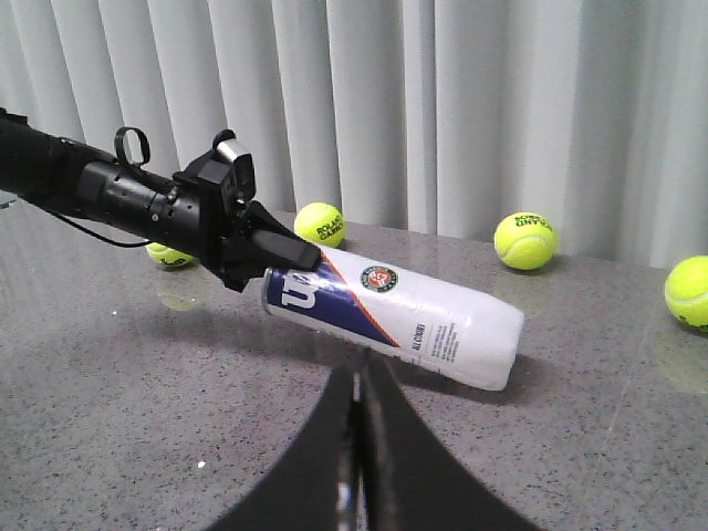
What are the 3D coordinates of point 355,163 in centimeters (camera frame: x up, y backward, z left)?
(12.9, -78.3, -0.7)

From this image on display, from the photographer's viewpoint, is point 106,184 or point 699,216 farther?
point 699,216

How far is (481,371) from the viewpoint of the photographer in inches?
15.65

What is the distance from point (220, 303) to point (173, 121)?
488 mm

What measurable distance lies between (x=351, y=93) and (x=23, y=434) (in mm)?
535

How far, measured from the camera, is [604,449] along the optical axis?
36.8 cm

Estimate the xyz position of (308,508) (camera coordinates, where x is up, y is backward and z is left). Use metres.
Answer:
(-0.030, -0.065, 0.005)

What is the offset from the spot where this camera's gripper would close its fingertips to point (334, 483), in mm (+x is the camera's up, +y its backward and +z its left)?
(2, 45, 5)

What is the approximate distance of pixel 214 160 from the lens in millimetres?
445

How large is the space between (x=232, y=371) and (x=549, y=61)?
46.5 centimetres

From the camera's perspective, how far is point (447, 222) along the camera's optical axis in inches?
29.25

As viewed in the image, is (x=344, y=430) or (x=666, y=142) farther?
(x=666, y=142)

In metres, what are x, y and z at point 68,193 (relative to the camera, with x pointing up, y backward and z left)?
(0.048, -0.442, 0.227)

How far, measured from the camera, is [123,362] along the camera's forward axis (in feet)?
1.685

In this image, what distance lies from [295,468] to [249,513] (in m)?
0.011

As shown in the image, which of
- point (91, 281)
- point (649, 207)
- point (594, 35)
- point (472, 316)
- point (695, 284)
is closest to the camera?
point (472, 316)

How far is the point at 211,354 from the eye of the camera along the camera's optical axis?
515mm

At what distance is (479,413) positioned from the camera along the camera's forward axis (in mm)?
410

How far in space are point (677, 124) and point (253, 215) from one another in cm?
44.5

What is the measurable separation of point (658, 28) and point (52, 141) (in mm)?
577

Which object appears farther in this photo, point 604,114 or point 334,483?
point 604,114

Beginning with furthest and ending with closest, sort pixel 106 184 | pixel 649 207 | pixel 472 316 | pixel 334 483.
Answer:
pixel 649 207 → pixel 106 184 → pixel 472 316 → pixel 334 483

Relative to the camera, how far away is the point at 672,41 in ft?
1.800

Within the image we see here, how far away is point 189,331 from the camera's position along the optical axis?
56.1 cm

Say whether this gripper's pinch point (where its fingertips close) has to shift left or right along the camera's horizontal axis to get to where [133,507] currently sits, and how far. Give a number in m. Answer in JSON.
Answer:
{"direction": "left", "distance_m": 0.142}

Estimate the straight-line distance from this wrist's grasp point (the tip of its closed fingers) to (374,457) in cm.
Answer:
3.4

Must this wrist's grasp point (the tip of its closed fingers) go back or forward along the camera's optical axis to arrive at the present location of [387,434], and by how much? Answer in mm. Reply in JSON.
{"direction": "back", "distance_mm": 33}
